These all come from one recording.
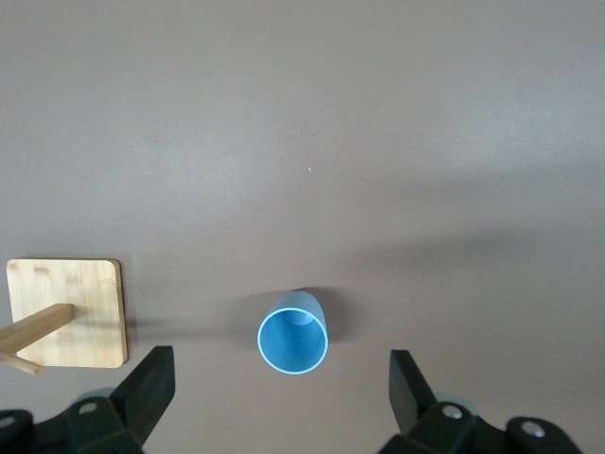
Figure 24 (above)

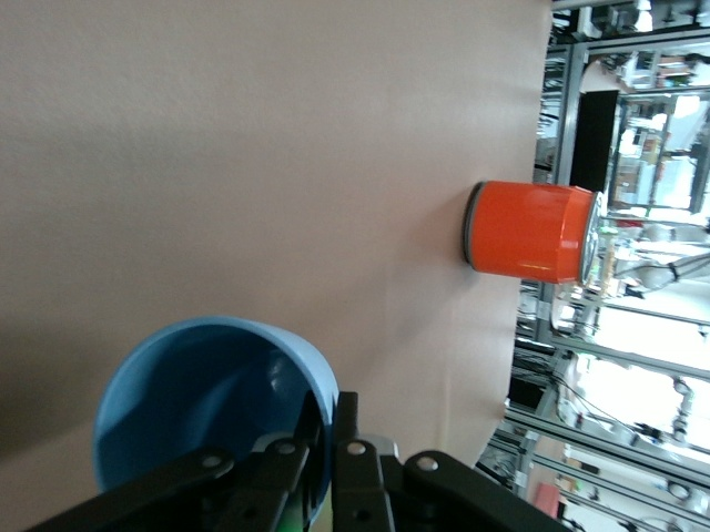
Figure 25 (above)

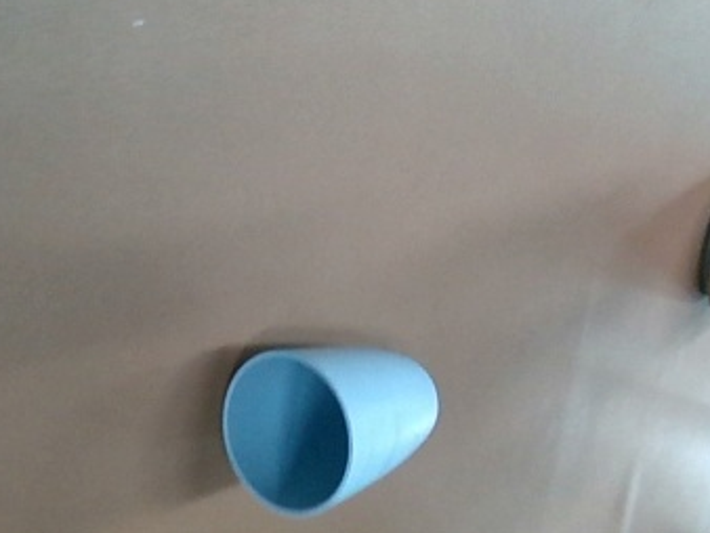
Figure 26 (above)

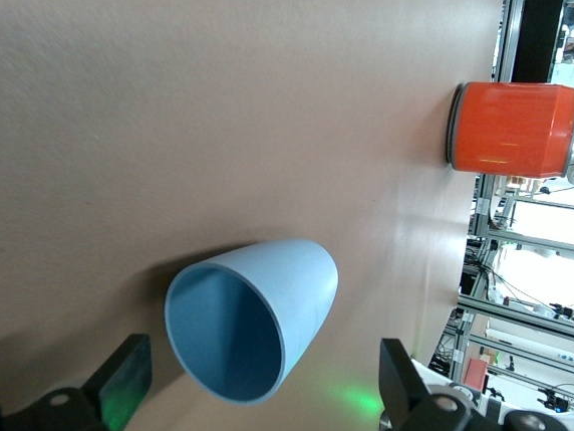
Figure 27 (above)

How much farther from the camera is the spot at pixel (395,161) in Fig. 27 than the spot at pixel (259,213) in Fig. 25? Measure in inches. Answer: 5.7 inches.
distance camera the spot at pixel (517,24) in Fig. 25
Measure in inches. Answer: Approximately 34.5 inches.
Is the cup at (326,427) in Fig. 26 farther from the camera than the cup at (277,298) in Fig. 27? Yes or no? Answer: Yes.
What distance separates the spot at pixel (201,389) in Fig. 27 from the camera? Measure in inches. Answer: Approximately 10.2 inches.
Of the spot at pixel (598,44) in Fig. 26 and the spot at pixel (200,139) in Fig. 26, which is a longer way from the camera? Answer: The spot at pixel (598,44) in Fig. 26.
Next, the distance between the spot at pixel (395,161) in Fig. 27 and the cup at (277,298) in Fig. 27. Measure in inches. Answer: Approximately 15.0 inches.
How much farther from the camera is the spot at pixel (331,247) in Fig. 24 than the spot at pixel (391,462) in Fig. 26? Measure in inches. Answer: 4.1 inches.
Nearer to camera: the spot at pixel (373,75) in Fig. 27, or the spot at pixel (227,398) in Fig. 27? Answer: The spot at pixel (227,398) in Fig. 27.
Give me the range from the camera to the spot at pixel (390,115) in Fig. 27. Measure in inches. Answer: Approximately 18.5 inches.
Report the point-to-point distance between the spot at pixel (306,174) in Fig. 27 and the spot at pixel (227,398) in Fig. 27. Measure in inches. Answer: Approximately 7.3 inches.
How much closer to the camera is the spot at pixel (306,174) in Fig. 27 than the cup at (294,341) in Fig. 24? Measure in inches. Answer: 6.0 inches.
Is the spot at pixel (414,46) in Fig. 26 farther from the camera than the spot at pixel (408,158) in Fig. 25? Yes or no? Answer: No.
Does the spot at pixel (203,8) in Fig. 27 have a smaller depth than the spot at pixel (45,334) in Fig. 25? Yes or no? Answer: Yes.
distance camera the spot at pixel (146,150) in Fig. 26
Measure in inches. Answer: Approximately 12.8 inches.
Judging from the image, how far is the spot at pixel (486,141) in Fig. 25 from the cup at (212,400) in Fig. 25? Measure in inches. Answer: Approximately 30.4 inches.
